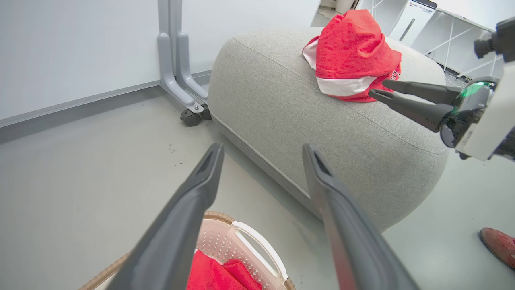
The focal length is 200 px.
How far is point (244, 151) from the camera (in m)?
0.545
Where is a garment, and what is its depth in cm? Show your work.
Pixel: (349, 54)
Endpoints: (319, 87), (384, 37)
Apparent span = √((384 − 319)² + (87 − 37)²) = 82 px
Real span ≈ 13.2 cm
Distance = focal length × real span / apparent span = 200 × 13.2 / 82 = 32.2 cm
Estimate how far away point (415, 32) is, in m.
2.644
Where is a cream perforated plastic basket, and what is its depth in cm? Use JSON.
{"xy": [222, 243], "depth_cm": 34.9}
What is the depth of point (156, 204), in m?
0.455
